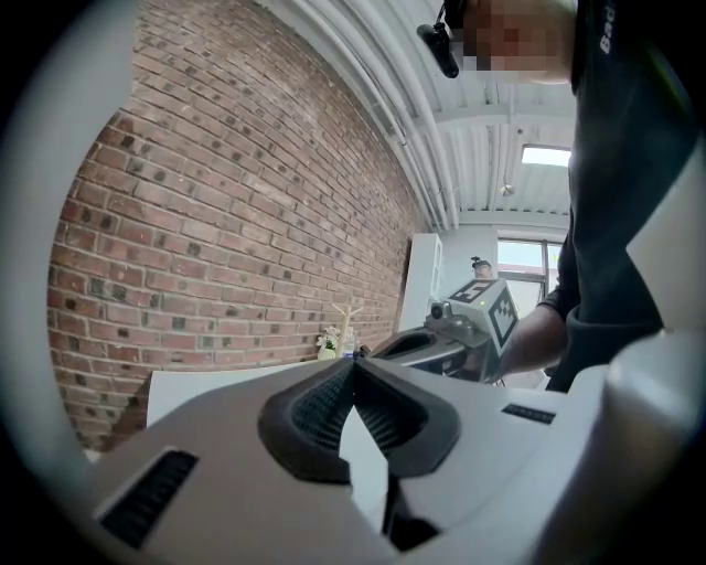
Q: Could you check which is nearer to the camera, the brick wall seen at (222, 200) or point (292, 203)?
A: Closer: the brick wall seen at (222, 200)
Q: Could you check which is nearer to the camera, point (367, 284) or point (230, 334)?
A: Closer: point (230, 334)
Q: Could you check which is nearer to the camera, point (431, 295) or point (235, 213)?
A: Closer: point (235, 213)
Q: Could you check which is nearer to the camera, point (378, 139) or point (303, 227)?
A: Closer: point (303, 227)
